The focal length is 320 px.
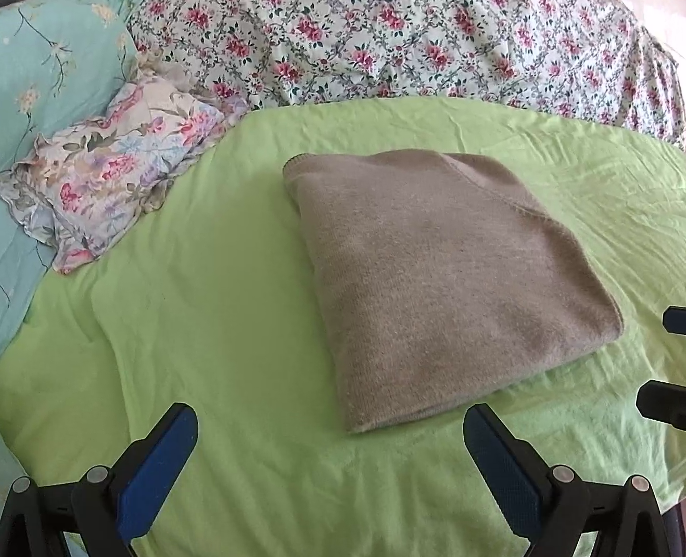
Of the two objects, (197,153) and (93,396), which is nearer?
(93,396)

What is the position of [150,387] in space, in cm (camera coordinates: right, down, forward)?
(-15.3, 8.4, 21.1)

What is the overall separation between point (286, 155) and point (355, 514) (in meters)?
0.448

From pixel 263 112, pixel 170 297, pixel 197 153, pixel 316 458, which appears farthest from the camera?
pixel 263 112

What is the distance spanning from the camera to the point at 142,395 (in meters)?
0.205

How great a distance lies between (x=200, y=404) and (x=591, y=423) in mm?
289

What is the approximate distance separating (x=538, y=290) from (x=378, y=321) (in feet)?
0.426

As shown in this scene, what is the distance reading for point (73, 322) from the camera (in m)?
0.259

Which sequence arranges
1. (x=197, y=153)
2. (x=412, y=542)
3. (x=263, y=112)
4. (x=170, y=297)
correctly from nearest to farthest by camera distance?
(x=412, y=542), (x=170, y=297), (x=197, y=153), (x=263, y=112)

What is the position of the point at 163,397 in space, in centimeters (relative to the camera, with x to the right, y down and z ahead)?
(-13.7, 8.8, 20.5)

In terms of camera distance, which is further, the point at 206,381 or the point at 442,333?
the point at 206,381

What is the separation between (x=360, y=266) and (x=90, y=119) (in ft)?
1.724

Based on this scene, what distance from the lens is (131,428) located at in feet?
0.597

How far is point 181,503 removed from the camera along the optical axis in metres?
0.150

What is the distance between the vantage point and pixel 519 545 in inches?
4.69

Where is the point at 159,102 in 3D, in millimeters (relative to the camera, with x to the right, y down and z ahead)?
(-310, -315, 428)

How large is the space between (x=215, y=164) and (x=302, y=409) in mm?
409

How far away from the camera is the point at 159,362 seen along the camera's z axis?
22.9 centimetres

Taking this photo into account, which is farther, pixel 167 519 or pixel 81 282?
pixel 81 282

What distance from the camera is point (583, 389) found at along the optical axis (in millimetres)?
183

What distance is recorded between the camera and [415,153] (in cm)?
34.8

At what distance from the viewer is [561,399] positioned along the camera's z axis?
0.180m

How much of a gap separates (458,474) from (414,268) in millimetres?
136
